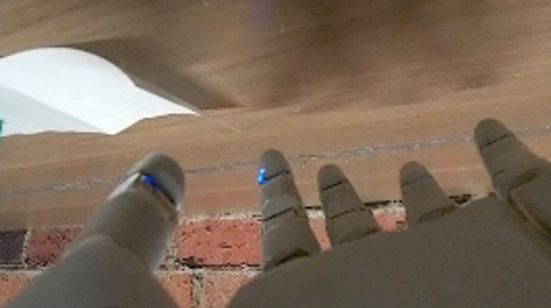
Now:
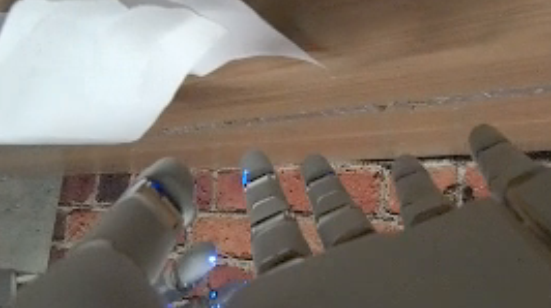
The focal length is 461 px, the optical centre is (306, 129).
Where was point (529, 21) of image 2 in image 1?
[389, 88]
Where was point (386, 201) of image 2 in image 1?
hidden
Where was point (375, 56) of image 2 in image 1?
[258, 116]
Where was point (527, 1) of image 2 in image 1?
[381, 71]
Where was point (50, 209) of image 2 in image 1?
out of view
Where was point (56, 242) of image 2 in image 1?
out of view
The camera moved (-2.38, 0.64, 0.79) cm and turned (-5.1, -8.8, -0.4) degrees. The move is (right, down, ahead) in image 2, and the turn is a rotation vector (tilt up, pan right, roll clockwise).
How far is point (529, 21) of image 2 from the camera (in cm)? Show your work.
Match in image 1: (389, 88)
Lens distortion: small, but non-square pixels can throw off triangulation
Estimated depth ≈ 19.7 cm
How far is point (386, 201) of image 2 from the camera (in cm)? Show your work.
Match in image 1: hidden, so can't triangulate
Estimated depth ≈ 60.4 cm
